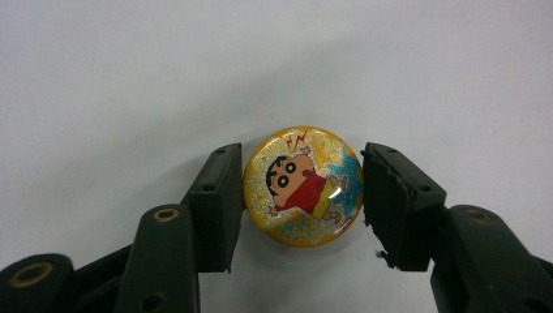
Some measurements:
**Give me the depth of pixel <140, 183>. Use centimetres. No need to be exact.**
12 cm.

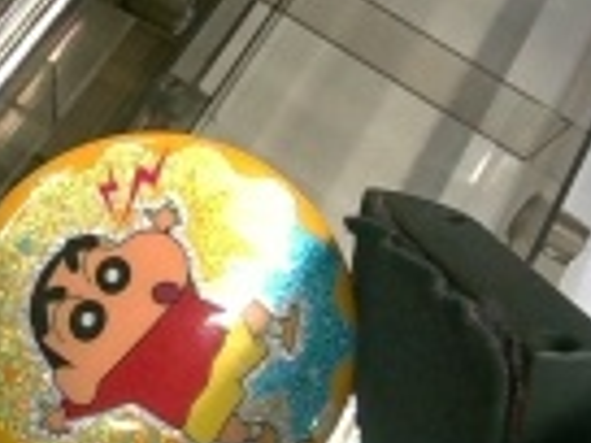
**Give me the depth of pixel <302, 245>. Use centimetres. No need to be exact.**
9 cm.

